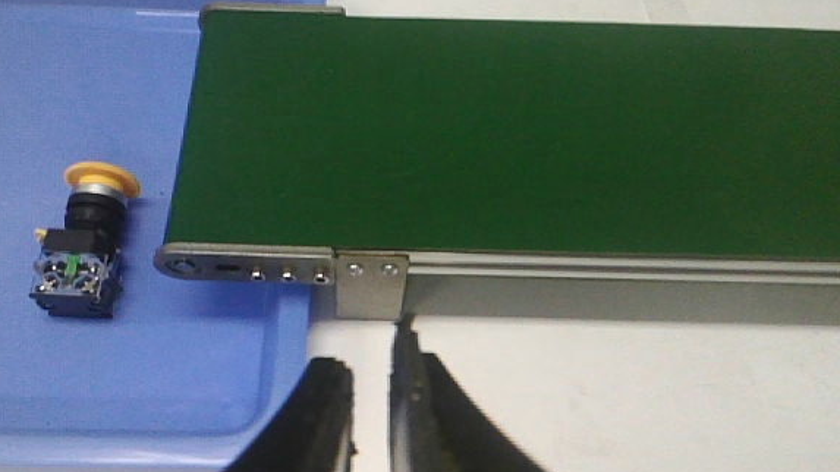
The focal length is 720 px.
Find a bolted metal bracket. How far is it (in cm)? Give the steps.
Location: (368, 276)
Endpoints: (336, 284), (405, 287)
Span in the image = √((405 − 336)² + (287 − 284)²) = 69 px
True span ≈ 3.3 cm
Distance = focal length × true span ÷ span in the image = 720 × 3.3 ÷ 69 = 34.4 cm
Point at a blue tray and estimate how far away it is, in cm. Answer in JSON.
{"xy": [50, 59], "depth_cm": 45.9}
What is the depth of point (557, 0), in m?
0.50
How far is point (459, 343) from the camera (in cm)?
37.0
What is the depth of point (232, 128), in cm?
35.7
